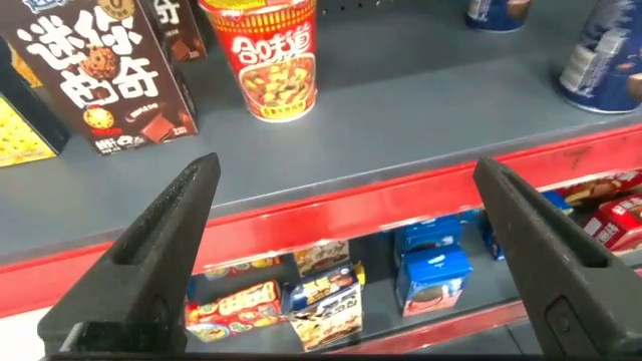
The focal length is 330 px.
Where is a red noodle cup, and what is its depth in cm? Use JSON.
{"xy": [264, 28], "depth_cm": 22.3}
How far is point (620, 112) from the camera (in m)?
0.272
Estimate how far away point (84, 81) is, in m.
0.236
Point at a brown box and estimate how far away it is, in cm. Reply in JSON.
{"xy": [85, 43], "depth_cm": 21.9}
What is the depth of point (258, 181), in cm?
25.0
